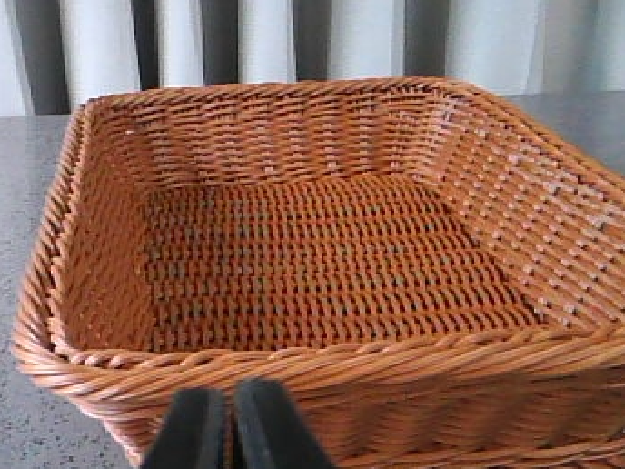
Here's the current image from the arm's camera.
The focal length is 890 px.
is pixel (605, 19) behind the brown wicker basket @ (389, 369) depth-wise Answer: Yes
If I'm looking through this camera, how far away is pixel (331, 155)? Tell me briefly. Answer: Depth: 55.1 cm.
Which of pixel (582, 349) and pixel (51, 239) is the camera farther from? Tell me briefly. Answer: It's pixel (51, 239).
What's the distance from my viewpoint to pixel (124, 44)? Tell me briefly. Answer: It's about 74.9 cm away.
How far away from the viewer does pixel (355, 311) sit? Tell me briefly. Answer: Somewhere near 39.4 cm.
